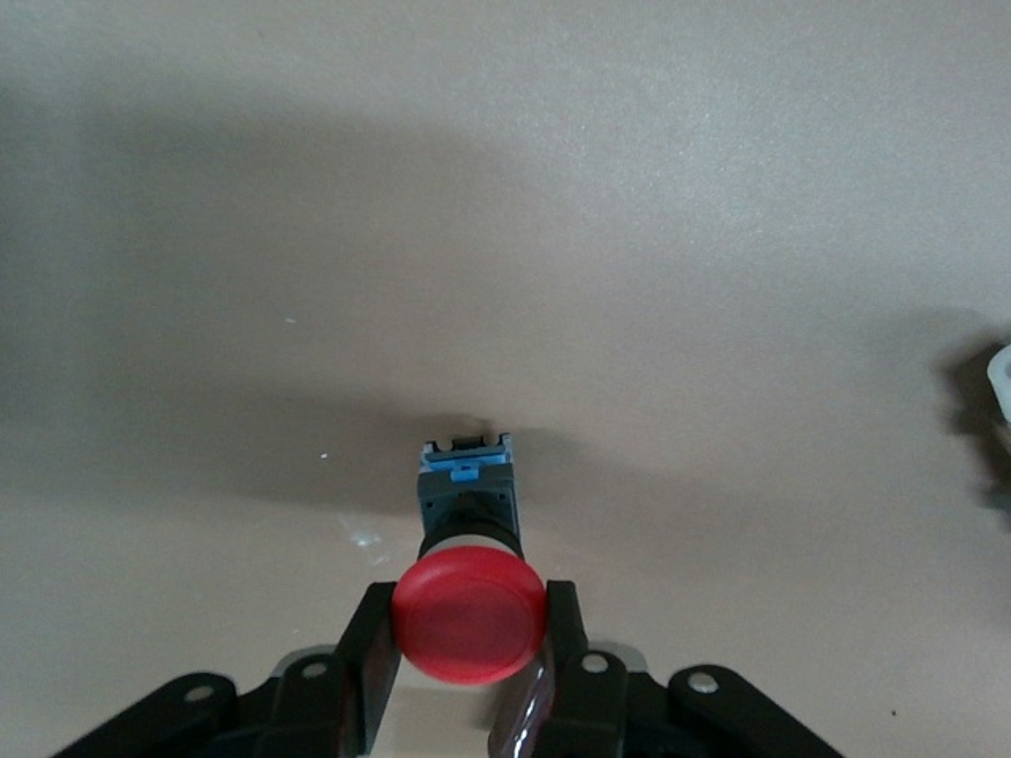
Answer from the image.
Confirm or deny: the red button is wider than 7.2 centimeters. No.
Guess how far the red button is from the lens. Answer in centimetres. 14.2 centimeters.
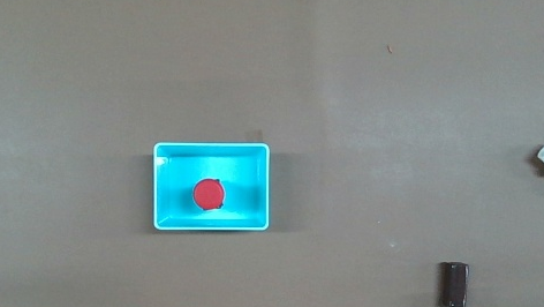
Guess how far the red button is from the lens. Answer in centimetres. 55.1 centimeters.
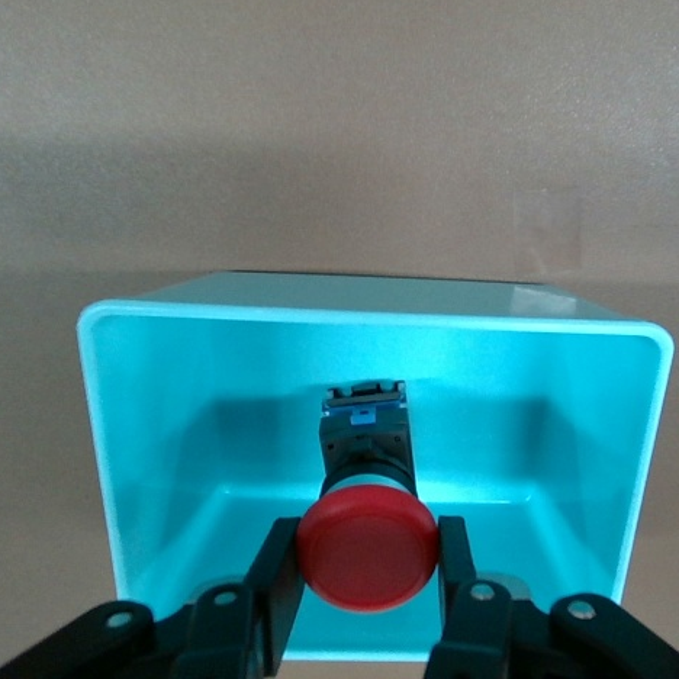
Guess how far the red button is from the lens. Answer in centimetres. 14.2 centimeters.
